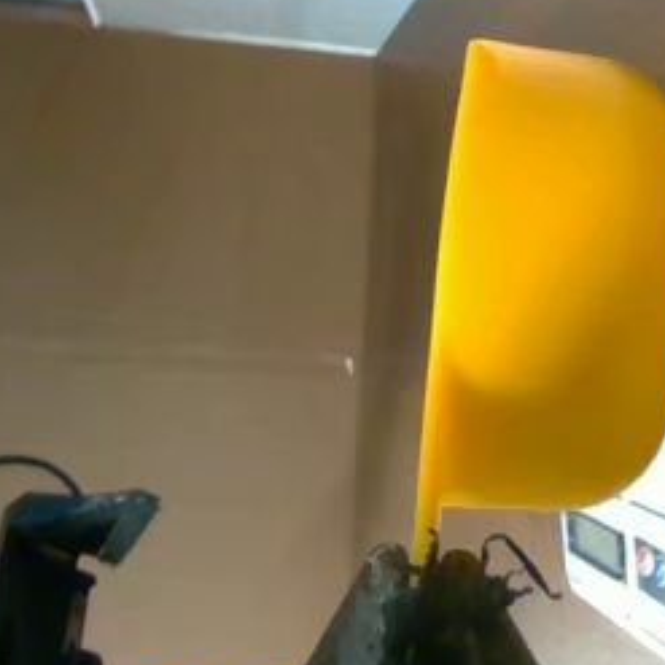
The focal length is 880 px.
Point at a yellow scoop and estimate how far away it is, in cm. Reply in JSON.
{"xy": [569, 214], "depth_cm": 9.7}
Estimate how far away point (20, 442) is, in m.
1.048
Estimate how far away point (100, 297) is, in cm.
107.0
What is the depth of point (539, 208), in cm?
9.6
